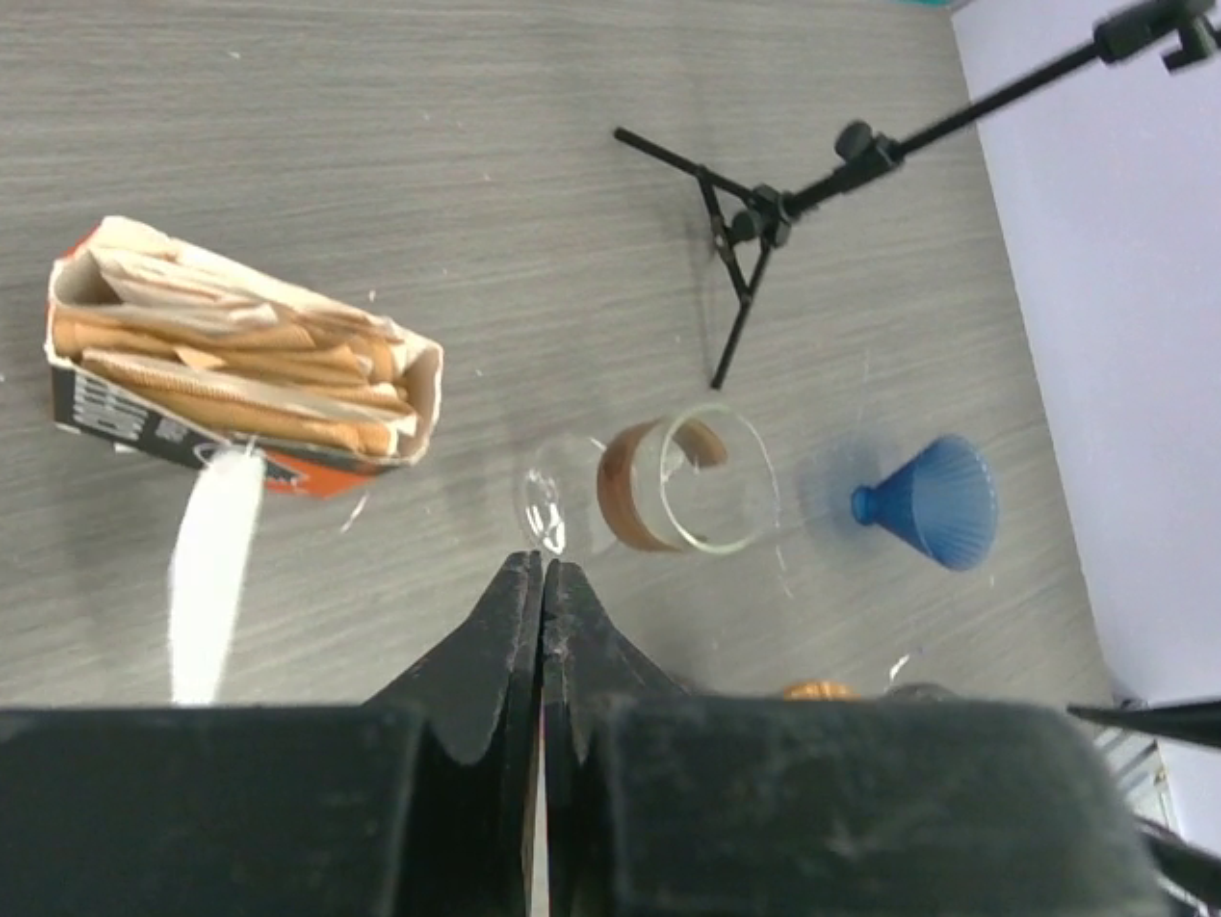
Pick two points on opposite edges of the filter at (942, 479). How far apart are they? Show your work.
Actual size ≈ 8.7 cm
Edge pixels: (910, 544), (963, 439)
Size in pixels = √((963 - 910)² + (544 - 439)²) = 118 px
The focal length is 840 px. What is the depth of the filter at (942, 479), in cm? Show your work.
Distance from the camera = focal length · actual size / size in pixels = 840 · 8.7 / 118 = 61.9 cm
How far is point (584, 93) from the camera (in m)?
0.560
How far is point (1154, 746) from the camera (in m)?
0.813
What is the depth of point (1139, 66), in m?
0.696
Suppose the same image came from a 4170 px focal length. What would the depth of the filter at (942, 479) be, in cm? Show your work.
Distance from the camera = focal length · actual size / size in pixels = 4170 · 8.7 / 118 = 307.4 cm
